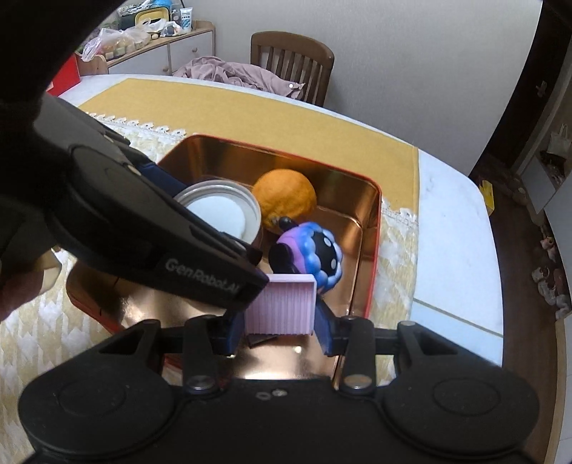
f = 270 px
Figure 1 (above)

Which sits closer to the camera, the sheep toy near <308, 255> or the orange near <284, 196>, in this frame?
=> The sheep toy.
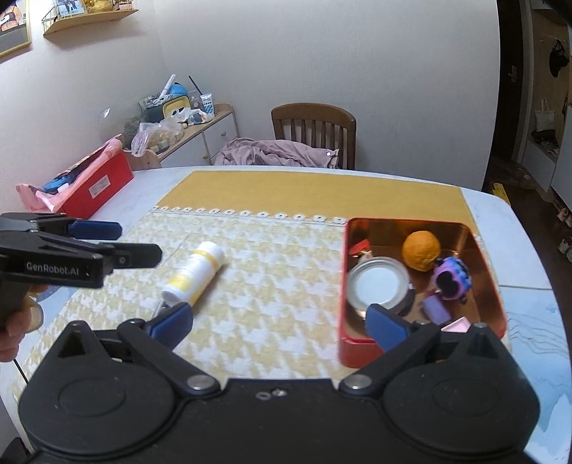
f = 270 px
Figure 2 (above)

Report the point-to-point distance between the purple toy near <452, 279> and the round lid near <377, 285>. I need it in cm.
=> 9.0 cm.
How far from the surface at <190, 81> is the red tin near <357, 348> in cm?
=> 137.6 cm.
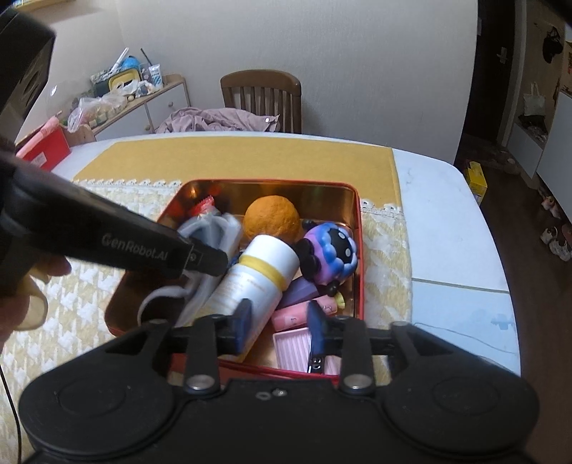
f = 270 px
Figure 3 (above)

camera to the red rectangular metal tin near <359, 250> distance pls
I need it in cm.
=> 19.3 cm.
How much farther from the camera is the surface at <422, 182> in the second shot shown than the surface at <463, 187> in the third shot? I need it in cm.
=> 16.6 cm.
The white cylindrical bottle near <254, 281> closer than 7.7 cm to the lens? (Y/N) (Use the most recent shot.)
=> N.
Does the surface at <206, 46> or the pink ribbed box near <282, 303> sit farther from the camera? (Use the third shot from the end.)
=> The surface at <206, 46>.
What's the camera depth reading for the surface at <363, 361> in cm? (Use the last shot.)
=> 6.5 cm.
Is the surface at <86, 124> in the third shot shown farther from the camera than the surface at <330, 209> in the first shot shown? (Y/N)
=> Y.
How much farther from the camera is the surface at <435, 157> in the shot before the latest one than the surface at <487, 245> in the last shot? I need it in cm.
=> 80.0 cm.
